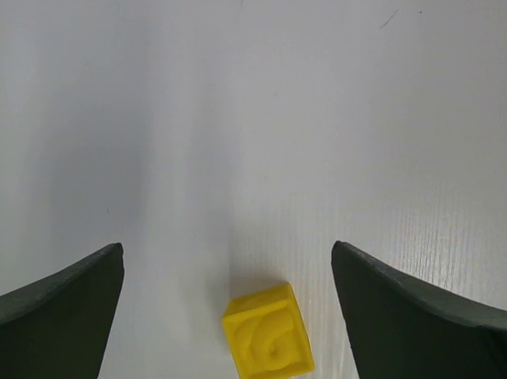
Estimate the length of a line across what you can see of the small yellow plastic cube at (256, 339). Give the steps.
Real span: about 5.5 cm
Edges: (230, 348), (304, 325)
Span in the image = sqrt((304 - 230)^2 + (348 - 325)^2) = 77 px
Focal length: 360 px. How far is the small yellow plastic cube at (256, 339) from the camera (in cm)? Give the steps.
Depth = focal length * real span / span in the image = 360 * 5.5 / 77 = 25.7 cm
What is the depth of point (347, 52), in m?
0.29
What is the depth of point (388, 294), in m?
0.10
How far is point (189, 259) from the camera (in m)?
0.31
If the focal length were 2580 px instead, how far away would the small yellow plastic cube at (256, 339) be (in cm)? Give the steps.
Depth = focal length * real span / span in the image = 2580 * 5.5 / 77 = 184.3 cm
